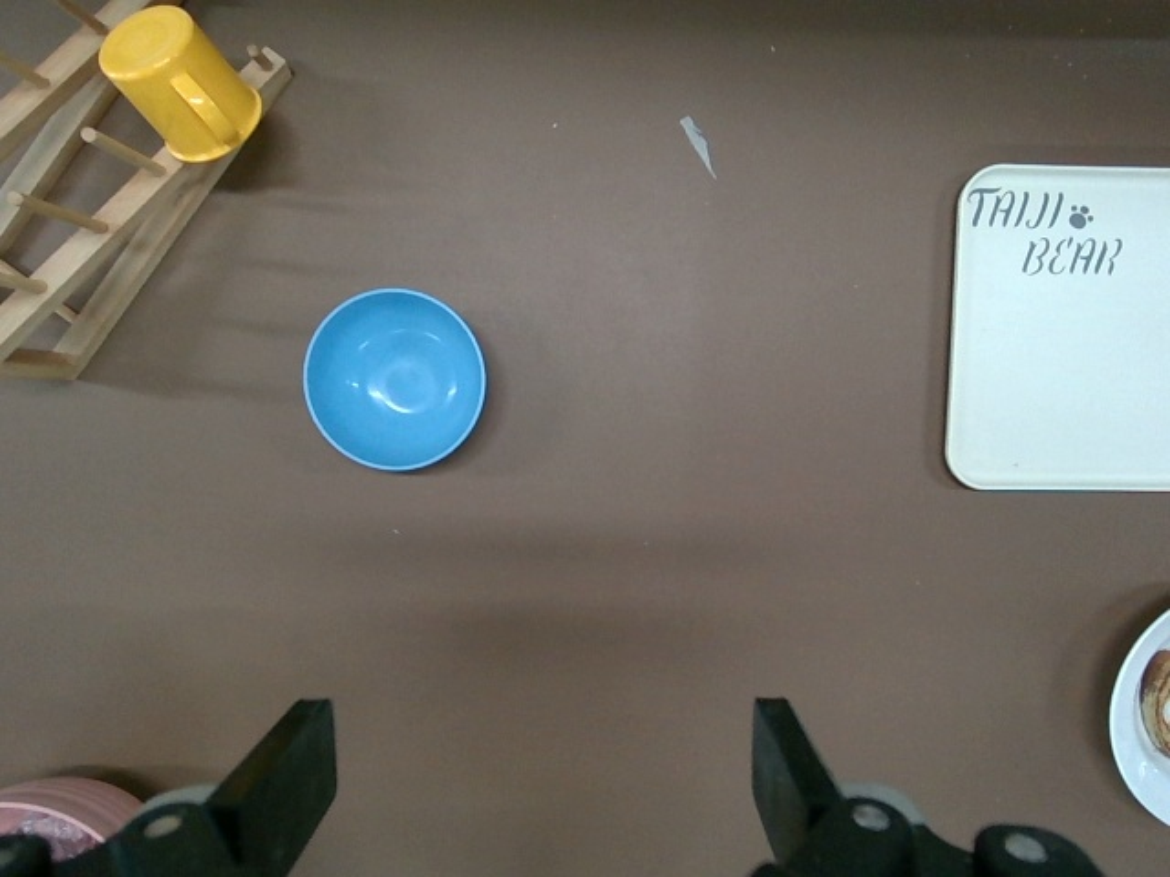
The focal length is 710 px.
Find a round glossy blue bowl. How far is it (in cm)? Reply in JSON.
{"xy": [395, 375], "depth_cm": 56.1}
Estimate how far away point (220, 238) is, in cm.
56.4
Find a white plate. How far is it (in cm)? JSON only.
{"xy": [1057, 406], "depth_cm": 58.8}
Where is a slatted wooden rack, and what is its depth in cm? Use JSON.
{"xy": [63, 95], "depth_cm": 51.5}
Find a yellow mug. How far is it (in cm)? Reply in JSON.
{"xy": [156, 55], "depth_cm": 44.0}
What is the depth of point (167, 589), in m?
0.584
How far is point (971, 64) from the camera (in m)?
0.567
